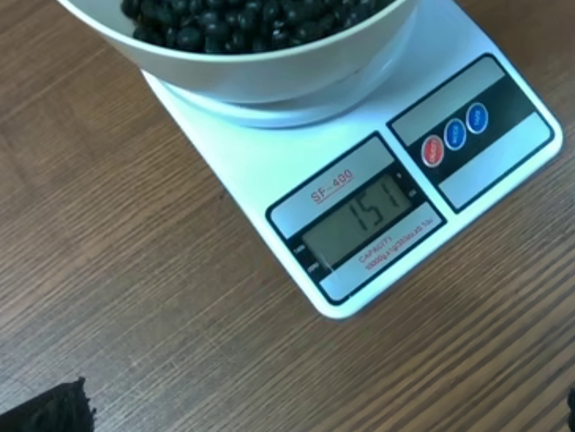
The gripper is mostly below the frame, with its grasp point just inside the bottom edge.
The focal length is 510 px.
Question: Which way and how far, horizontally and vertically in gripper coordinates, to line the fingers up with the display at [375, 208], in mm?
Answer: 16 mm to the right and 23 mm down.

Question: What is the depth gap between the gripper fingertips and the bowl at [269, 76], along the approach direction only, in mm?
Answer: Roughly 116 mm.

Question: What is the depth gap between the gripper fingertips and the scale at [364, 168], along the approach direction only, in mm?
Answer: Roughly 163 mm.

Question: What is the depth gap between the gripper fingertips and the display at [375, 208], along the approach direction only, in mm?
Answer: Roughly 152 mm.

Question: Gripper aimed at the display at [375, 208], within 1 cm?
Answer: No.

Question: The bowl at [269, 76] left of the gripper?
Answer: Yes.

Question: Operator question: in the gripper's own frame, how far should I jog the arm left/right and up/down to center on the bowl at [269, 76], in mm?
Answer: 25 mm to the left and 42 mm up.

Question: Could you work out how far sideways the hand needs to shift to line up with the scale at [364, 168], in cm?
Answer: 1.0 cm to the right.

